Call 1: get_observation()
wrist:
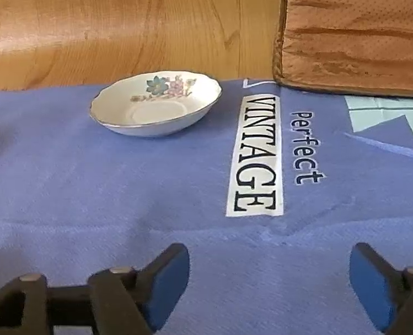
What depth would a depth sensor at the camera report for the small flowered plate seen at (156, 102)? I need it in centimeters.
38.4 centimetres

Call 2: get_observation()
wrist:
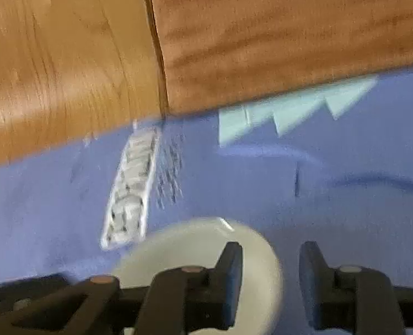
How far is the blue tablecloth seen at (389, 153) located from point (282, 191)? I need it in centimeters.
7.9 centimetres

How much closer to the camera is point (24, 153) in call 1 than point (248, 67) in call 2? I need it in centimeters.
12.4 centimetres

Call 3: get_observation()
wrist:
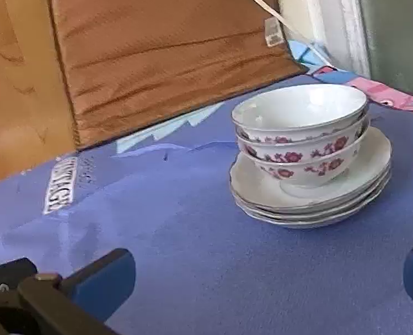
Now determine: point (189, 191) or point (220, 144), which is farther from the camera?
point (220, 144)

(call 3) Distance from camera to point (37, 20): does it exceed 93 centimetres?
nope

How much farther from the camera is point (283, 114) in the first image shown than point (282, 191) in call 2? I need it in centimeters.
7.6 centimetres

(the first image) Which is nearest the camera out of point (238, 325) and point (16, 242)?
point (238, 325)

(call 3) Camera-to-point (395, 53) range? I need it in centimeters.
60.6 centimetres

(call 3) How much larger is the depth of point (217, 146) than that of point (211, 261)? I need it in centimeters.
14.2 centimetres

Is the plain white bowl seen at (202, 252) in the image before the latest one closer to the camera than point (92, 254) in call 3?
yep

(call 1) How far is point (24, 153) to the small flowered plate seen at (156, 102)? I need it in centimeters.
13.3 centimetres

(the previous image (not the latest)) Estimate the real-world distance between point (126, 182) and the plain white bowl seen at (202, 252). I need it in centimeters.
18.6 centimetres

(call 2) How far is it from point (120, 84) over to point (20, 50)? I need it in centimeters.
14.6 centimetres

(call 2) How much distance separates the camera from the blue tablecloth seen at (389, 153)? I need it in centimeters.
26.4 centimetres

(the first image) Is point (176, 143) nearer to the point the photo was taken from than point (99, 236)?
nope

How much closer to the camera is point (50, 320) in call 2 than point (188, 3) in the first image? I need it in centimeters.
36.9 centimetres

